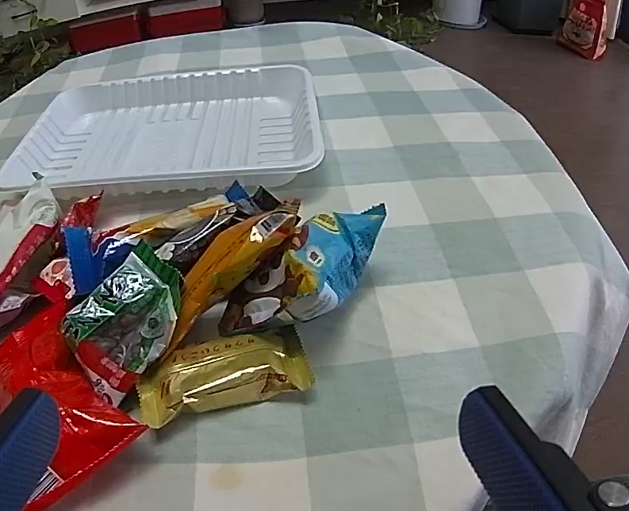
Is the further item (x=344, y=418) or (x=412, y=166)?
(x=412, y=166)

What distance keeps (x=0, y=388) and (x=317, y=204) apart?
9.06 inches

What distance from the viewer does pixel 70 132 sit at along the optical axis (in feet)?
1.36

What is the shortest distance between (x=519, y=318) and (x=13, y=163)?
14.76 inches

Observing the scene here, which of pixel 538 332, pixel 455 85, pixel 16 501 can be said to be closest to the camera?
pixel 16 501

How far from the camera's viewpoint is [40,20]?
1.81 metres

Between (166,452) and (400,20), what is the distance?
2244 millimetres

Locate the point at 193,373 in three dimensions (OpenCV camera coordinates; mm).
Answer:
(-53, 53, 207)

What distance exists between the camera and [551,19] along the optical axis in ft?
7.05

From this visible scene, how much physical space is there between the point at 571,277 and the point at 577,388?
0.08 m

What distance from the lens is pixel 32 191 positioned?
0.27 metres

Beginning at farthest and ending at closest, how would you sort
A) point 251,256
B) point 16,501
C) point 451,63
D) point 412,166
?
1. point 451,63
2. point 412,166
3. point 251,256
4. point 16,501

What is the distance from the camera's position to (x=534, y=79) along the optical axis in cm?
179.5

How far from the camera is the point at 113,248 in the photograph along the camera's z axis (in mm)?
235

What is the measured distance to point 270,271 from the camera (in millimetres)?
219

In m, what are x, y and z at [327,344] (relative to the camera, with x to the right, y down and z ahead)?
(0.007, 0.046, 0.247)

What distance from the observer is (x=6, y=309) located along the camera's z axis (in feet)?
0.72

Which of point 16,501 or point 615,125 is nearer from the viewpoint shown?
point 16,501

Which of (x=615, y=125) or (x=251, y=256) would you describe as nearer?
(x=251, y=256)

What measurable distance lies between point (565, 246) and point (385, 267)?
0.14 m

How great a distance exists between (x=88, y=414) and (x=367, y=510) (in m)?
0.12

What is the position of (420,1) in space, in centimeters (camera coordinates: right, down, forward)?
(58.4, -130.4, 224.9)

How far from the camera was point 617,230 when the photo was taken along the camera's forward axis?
113.5cm
